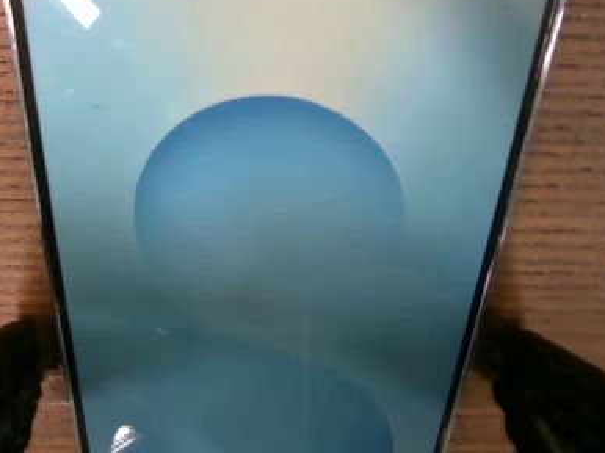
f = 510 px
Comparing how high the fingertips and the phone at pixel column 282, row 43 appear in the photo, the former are lower.
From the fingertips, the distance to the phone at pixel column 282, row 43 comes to 2.3 in.
